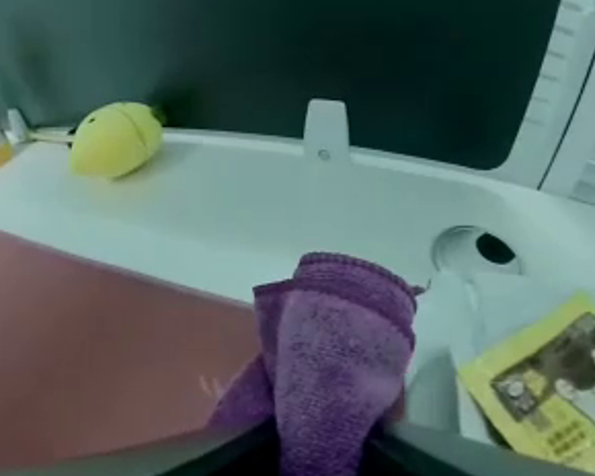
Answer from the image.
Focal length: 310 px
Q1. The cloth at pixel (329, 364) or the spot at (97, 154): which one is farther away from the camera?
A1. the spot at (97, 154)

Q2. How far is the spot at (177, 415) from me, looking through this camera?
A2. 12.8 centimeters

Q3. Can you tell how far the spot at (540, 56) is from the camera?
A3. 17.0 centimeters

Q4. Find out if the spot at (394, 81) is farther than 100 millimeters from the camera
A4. yes

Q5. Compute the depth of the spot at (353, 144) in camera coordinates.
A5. 27.4 centimeters

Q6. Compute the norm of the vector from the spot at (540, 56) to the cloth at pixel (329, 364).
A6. 24.8 centimeters

